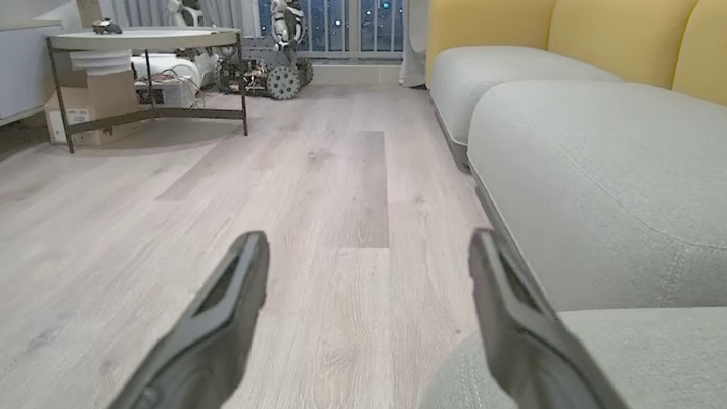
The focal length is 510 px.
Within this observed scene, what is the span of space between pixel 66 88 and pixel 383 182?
1355mm

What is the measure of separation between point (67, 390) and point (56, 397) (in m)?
0.020

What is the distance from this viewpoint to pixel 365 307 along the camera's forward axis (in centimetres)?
105.0

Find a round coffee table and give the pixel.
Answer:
[145, 43]

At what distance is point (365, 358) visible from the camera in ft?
2.972

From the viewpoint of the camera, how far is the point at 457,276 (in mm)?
1154

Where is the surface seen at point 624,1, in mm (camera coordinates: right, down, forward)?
(937, -726, 1769)

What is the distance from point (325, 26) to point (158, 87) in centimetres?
146.1

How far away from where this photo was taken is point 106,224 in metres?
1.426

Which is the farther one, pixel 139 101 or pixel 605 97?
pixel 139 101

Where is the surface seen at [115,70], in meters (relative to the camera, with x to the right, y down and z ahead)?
(-1.054, -0.569, 2.129)

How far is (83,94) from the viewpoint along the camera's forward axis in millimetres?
2027

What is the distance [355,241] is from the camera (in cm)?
131.6

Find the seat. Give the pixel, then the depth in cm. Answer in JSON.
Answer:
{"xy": [683, 185], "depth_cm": 68.4}

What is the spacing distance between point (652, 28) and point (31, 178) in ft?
7.016

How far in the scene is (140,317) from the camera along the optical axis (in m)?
1.023

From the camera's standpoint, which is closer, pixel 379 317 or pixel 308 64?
pixel 379 317

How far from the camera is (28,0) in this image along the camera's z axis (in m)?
2.379

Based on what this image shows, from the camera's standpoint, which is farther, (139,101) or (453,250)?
(139,101)
